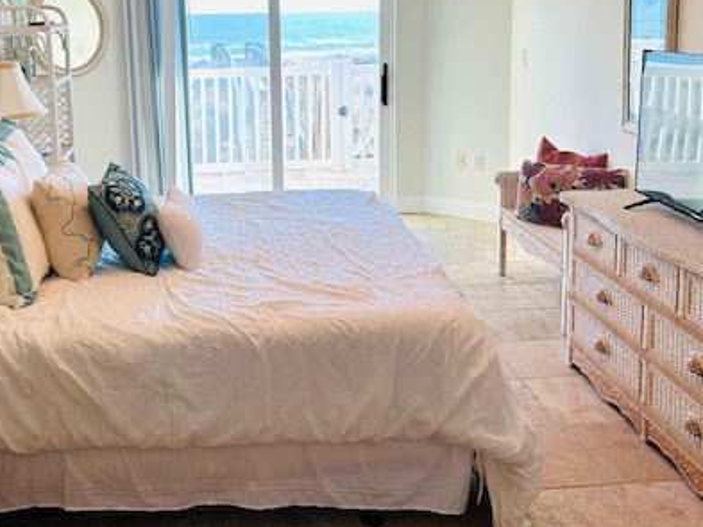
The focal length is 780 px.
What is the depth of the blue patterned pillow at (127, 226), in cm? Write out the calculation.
Endpoints: (92, 184), (155, 275)
Real span ≈ 38.5 cm
Span in pixels = √((155 - 92)² + (275 - 184)²) = 111 px
Depth = focal length · real span / span in pixels = 780 · 38.5 / 111 = 270.5 cm
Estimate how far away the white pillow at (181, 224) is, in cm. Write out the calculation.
Endpoints: (167, 190), (198, 267)
Real span ≈ 29.0 cm
Span in pixels = √((198 - 167)² + (267 - 190)²) = 83 px
Depth = focal length · real span / span in pixels = 780 · 29.0 / 83 = 272.5 cm
